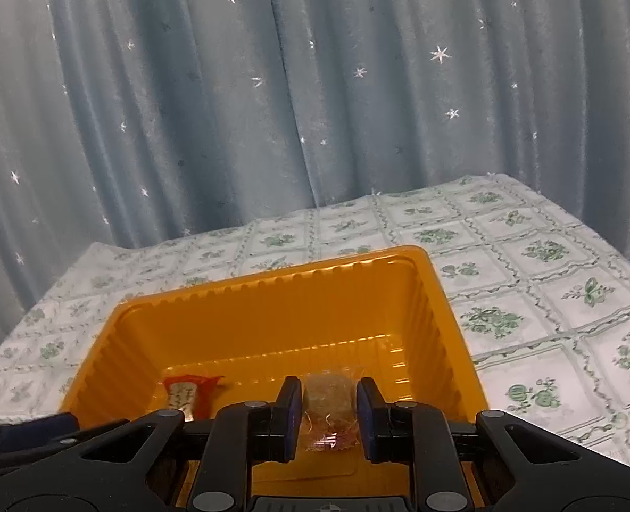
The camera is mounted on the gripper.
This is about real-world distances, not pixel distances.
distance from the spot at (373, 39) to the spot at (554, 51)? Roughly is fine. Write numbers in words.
Thirty-six centimetres.
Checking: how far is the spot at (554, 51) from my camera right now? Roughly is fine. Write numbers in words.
Fifty-nine centimetres.
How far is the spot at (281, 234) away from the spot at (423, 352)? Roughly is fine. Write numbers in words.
Thirty-six centimetres.
